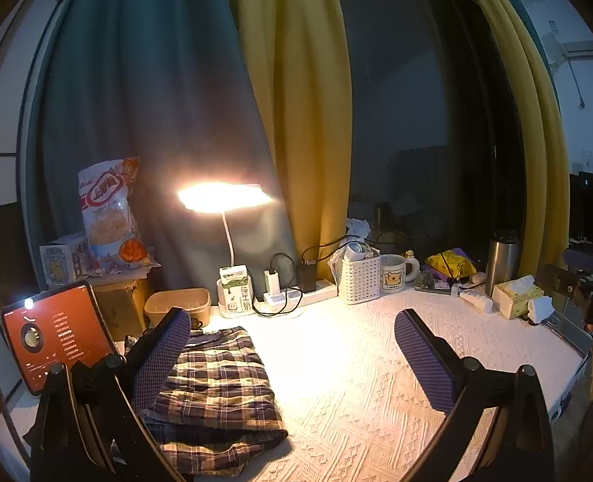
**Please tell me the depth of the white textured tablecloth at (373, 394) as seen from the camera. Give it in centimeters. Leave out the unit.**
30.1

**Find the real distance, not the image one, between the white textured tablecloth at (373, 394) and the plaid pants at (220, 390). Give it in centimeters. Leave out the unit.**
22.7

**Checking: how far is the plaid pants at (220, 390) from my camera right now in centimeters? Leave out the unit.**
28.1

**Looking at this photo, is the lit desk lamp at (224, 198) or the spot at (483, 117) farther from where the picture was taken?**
spot at (483, 117)

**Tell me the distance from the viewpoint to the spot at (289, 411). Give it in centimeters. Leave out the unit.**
28.7

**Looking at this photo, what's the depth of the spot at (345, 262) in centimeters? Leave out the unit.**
56.6

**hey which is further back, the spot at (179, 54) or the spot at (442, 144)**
spot at (442, 144)

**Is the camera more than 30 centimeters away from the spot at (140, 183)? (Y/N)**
Y

